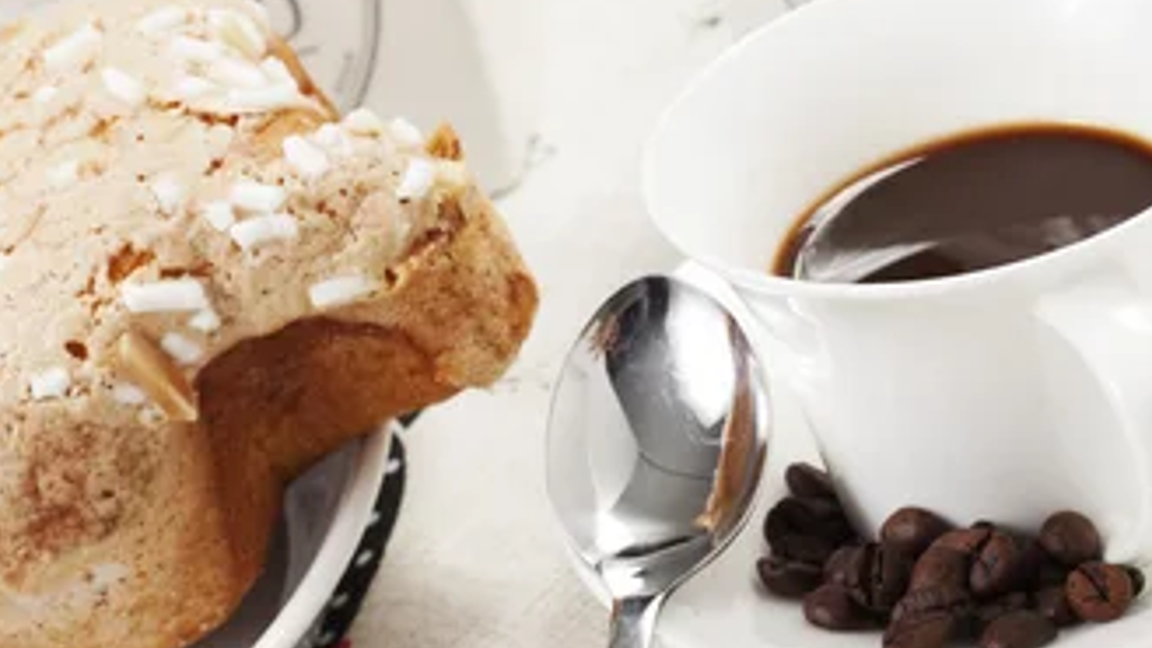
<question>Compute the depth of the white espresso cup located at x=1017, y=331 in camera coordinates.
A) 468 mm B) 657 mm</question>
<answer>A) 468 mm</answer>
<question>Compute the depth of the sugar-pearl pastry located at x=106, y=327 in camera coordinates.
A) 484 mm B) 2036 mm C) 993 mm</question>
<answer>A) 484 mm</answer>
<question>Compute the depth of the roasted coffee bean pile located at x=940, y=576 in camera coordinates.
A) 315 mm B) 703 mm C) 471 mm</question>
<answer>C) 471 mm</answer>
<question>Compute the depth of the black coffee in cup located at x=975, y=204 in camera coordinates.
A) 506 mm B) 811 mm</question>
<answer>A) 506 mm</answer>
<question>Compute the depth of the spot at x=922, y=92 in camera coordinates.
A) 1601 mm B) 920 mm C) 529 mm D) 304 mm</question>
<answer>C) 529 mm</answer>
<question>Compute the depth of the spot at x=120, y=485 in camera coordinates.
A) 490 mm B) 802 mm</question>
<answer>A) 490 mm</answer>
